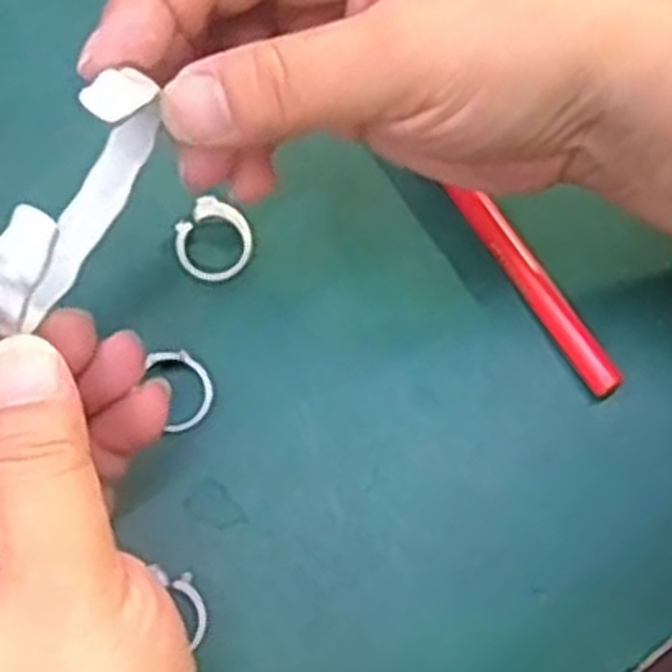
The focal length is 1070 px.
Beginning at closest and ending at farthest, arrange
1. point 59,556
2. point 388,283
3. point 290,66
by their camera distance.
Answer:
1. point 59,556
2. point 290,66
3. point 388,283

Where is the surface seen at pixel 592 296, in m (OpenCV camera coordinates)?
(0.077, -0.012, 0.321)

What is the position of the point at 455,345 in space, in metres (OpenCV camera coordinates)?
(0.035, 0.003, 0.312)

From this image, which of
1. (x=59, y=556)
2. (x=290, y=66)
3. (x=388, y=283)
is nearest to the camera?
(x=59, y=556)

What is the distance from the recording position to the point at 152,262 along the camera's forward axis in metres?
0.314

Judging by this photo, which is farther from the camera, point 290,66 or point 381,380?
point 381,380

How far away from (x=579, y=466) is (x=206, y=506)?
105 mm

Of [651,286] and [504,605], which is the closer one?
[504,605]

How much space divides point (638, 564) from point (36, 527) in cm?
16.8

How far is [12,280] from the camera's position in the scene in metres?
0.211

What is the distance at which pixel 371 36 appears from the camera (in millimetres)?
224

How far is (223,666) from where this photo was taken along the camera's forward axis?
281mm

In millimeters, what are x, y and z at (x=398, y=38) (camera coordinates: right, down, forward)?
(13, -61, 222)

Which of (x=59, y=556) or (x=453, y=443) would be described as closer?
(x=59, y=556)

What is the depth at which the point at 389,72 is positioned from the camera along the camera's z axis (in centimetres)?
22.3

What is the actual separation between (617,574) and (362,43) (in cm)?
16.0

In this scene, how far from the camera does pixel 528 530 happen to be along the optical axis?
29.5 centimetres

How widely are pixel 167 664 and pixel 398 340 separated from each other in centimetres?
13.2

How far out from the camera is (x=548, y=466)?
0.301m

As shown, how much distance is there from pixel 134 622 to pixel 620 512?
0.496ft

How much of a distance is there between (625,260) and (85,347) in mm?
168

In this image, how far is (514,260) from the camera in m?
0.313

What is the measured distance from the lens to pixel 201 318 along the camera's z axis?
0.310 meters
